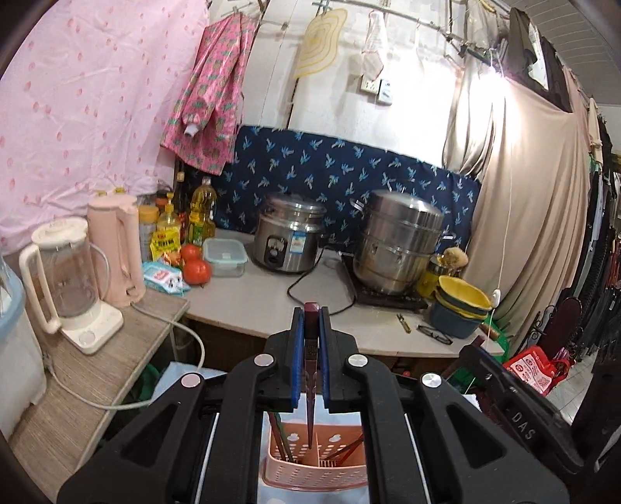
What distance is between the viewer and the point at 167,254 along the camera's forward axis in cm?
66.6

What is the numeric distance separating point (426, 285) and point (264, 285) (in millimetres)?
639

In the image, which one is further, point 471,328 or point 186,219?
point 186,219

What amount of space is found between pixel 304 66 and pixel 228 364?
1.340 m

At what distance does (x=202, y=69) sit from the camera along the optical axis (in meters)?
0.661

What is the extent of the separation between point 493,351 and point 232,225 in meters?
1.265

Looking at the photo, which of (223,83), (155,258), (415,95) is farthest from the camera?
(415,95)

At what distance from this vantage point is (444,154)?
41.08 inches

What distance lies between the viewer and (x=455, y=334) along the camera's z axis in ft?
2.194

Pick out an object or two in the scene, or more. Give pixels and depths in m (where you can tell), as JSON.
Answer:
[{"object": "counter", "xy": [248, 306], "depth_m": 0.635}, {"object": "pink perforated utensil basket", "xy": [314, 463]}, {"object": "rice cooker", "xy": [287, 232], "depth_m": 0.784}, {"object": "steel steamer pot", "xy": [399, 240], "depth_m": 0.703}, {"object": "blender", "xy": [70, 279]}, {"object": "dark red chopstick", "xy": [310, 372]}]

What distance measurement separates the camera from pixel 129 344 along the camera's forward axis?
347 millimetres

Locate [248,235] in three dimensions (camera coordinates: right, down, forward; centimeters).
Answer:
(-30.1, -7.9, 112.7)

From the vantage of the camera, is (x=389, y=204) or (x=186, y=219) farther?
(x=186, y=219)

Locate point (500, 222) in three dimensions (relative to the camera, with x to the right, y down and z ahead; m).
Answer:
(0.884, -0.137, 0.853)

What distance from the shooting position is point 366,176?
99.0 cm

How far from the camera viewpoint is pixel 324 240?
3.777 ft

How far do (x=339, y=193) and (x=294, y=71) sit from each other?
65.8cm

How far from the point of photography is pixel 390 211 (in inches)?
27.50
